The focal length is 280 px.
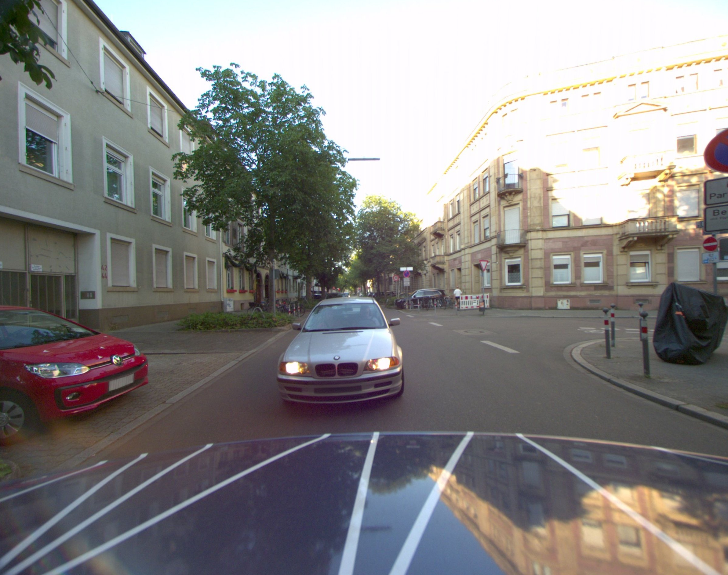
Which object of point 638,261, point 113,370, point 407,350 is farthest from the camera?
point 638,261

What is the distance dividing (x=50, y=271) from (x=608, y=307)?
25956 millimetres

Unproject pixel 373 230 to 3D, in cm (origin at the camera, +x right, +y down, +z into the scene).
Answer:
(144, -710, 3502)

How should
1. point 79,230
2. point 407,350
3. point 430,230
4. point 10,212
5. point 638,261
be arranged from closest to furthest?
point 407,350, point 10,212, point 79,230, point 638,261, point 430,230

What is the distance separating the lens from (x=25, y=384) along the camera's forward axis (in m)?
3.12

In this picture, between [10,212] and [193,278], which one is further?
[193,278]

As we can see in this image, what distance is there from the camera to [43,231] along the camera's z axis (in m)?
9.68

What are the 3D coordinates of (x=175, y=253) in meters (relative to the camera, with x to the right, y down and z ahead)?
(-10.05, -1.80, 15.57)

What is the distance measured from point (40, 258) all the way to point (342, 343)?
1157 cm

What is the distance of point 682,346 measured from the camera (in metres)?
4.81

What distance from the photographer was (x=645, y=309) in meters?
7.17

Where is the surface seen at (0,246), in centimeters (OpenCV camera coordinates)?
(-1038, -117, 857)

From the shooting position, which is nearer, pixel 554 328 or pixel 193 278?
pixel 554 328

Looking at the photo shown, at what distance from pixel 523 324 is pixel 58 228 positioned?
17.7m

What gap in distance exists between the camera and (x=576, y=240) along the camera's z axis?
16.6 m

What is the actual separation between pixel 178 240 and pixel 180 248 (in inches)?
17.5

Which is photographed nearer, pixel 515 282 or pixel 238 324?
pixel 238 324

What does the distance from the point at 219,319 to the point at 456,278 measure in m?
21.1

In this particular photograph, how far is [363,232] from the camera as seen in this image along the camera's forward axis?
35.7 m

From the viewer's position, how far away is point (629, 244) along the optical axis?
1506cm

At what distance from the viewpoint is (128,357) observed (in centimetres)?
445

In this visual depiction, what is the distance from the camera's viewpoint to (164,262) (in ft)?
48.9

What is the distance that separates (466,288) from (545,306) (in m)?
7.79
